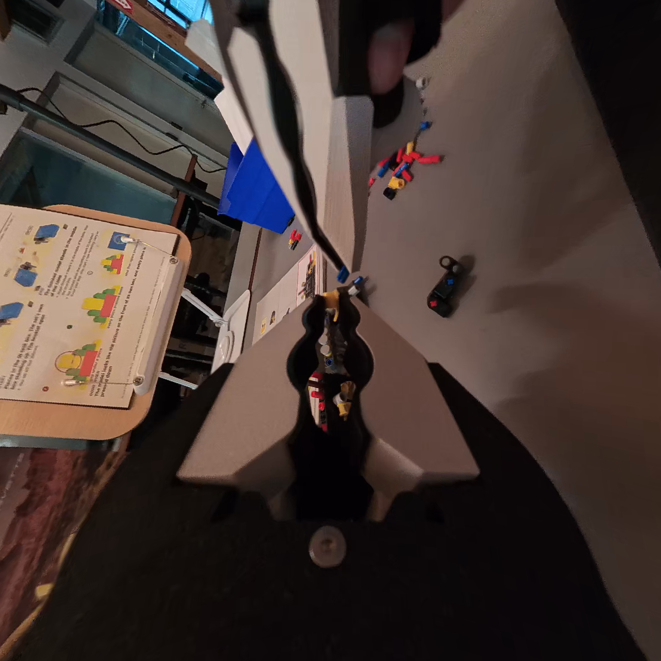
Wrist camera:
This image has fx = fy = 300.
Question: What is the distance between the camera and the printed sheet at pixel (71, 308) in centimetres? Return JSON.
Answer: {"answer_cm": 43.2}

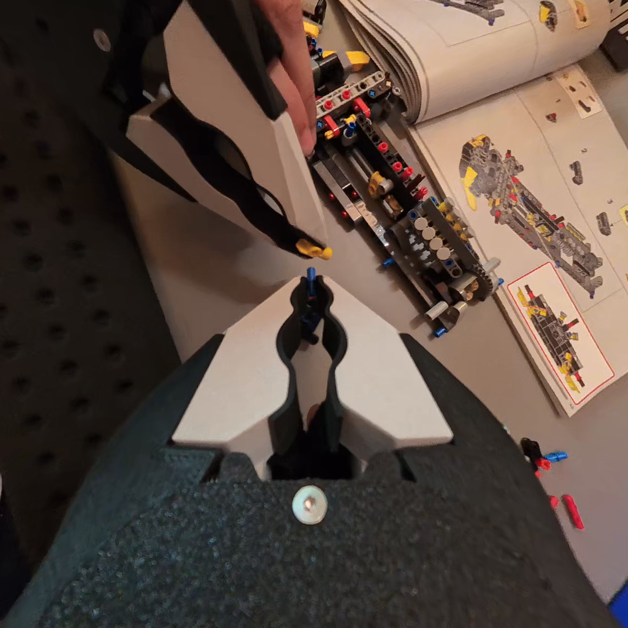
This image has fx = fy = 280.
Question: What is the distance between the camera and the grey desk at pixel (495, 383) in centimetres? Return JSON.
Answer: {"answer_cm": 21.9}

